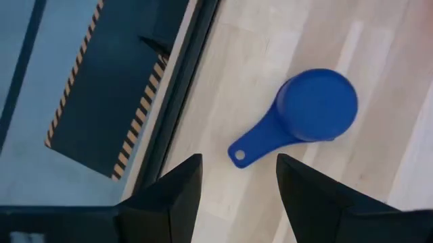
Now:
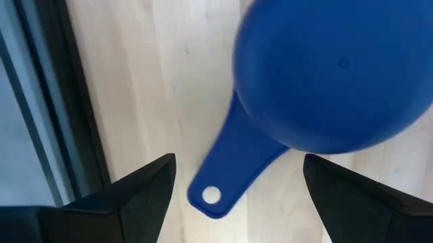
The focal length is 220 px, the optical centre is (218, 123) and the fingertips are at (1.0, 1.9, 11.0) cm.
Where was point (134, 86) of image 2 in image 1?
[220, 87]
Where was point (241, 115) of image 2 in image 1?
[273, 117]
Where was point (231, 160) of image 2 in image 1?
[257, 140]
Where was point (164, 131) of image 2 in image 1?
[224, 113]
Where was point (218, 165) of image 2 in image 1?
[248, 140]
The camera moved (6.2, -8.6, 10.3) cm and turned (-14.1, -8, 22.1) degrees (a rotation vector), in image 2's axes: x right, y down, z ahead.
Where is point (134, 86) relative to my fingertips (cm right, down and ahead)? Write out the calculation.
In image 1: (220, 87)
Lens distortion: small
Corrected for the turn = (220, 87) rotated by (14.1, 8, -22.1) degrees = (226, 25)
Disparity in x = 226 - 134 = 92 px
Pixels from centre = 226 - 218 = 8 px
Depth = (focal length × move right - pixels from centre × move ahead) / disparity = (220 × 6.2 - 8 × 10.3) / 92 = (1364 - 82.4) / 92 = 1281.6 / 92 = 13.9 cm
Right of the camera = (x - centre x) × depth / focal length = (134 - 218) × 13.9 / 220 = -5.3 cm
Down from the camera = (y - centre y) × depth / focal length = (86 - 123) × 13.9 / 220 = -2.3 cm
Offset = (right, down, depth) - fingertips = (-5.3, -2.3, 13.9) - (1.0, 1.9, 11.0) = (-6.3, -4.2, 2.9) cm
Between the fingers? no
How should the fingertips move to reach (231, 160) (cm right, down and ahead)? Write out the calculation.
In image 1: (257, 140)
Lens distortion: small
Corrected for the turn = (257, 140) rotated by (14.1, 8, -22.1) degrees = (283, 63)
Disparity in y = 63 - 160 = -97 px
Pixels from centre = 63 - 123 = -60 px
Depth = (focal length × move down - pixels from centre × move ahead) / disparity = (220 × (-8.6) - (-60) × 10.3) / (-97) = (-1892 - (-618)) / (-97) = -1274 / (-97) = 13.1 cm
Right of the camera = (x - centre x) × depth / focal length = (231 - 218) × 13.1 / 220 = 0.8 cm
Down from the camera = (y - centre y) × depth / focal length = (160 - 123) × 13.1 / 220 = 2.2 cm
Offset = (right, down, depth) - fingertips = (0.8, 2.2, 13.1) - (1.0, 1.9, 11.0) = (-0.2, 0.3, 2.1) cm
Between the fingers? no
